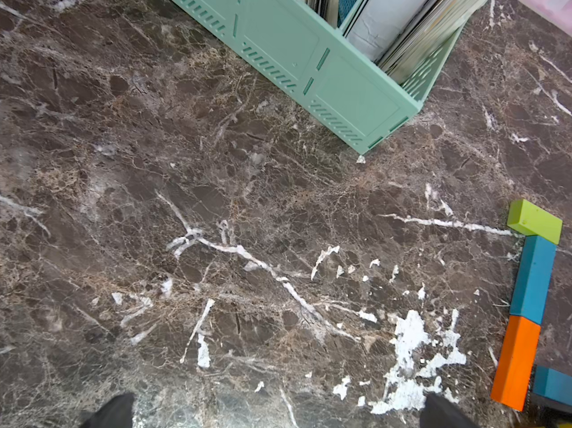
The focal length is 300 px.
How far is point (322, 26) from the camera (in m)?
0.217
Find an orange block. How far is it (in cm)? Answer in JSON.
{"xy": [521, 334], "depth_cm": 32.3}
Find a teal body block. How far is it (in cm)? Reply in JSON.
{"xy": [539, 250], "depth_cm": 33.9}
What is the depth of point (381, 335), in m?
0.301
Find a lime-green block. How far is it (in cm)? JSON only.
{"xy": [530, 220], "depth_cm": 34.0}
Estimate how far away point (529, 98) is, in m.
0.379
